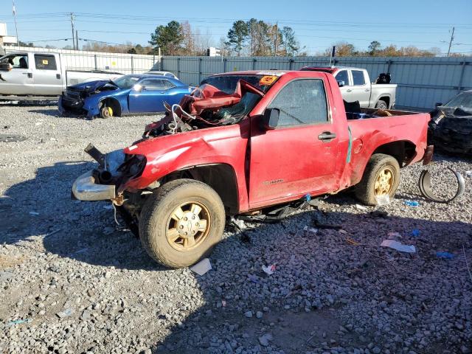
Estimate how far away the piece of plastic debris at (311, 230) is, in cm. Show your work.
Endpoints: (303, 228), (317, 231)
Actual size ≈ 18.7 cm
Size in the image = sqrt((317 - 303)^2 + (231 - 228)^2) = 14 px
Focal length ≈ 390 px
Depth = focal length * actual size / size in the image = 390 * 18.7 / 14 = 520.9 cm
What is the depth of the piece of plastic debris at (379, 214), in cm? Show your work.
Endpoints: (369, 213), (388, 215)
Actual size ≈ 27.1 cm
Size in the image = sqrt((388 - 369)^2 + (215 - 213)^2) = 19 px
Depth = focal length * actual size / size in the image = 390 * 27.1 / 19 = 556.3 cm
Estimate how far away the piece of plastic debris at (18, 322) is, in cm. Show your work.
Endpoints: (6, 323), (30, 320)
Actual size ≈ 19.5 cm
Size in the image = sqrt((30 - 6)^2 + (323 - 320)^2) = 24 px
Depth = focal length * actual size / size in the image = 390 * 19.5 / 24 = 316.9 cm
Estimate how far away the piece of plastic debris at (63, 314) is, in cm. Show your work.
Endpoints: (58, 317), (72, 310)
Actual size ≈ 13.0 cm
Size in the image = sqrt((72 - 58)^2 + (317 - 310)^2) = 16 px
Depth = focal length * actual size / size in the image = 390 * 13.0 / 16 = 316.9 cm
